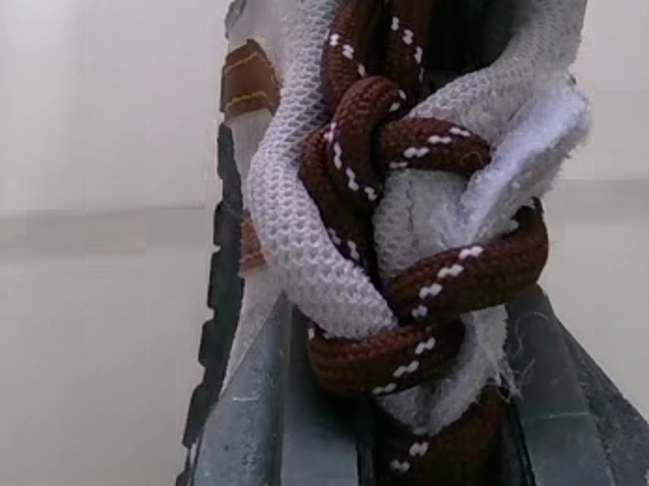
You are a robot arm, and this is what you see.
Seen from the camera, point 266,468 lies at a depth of 62 millimetres.
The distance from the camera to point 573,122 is 66 millimetres.
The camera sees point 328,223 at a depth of 69 millimetres.
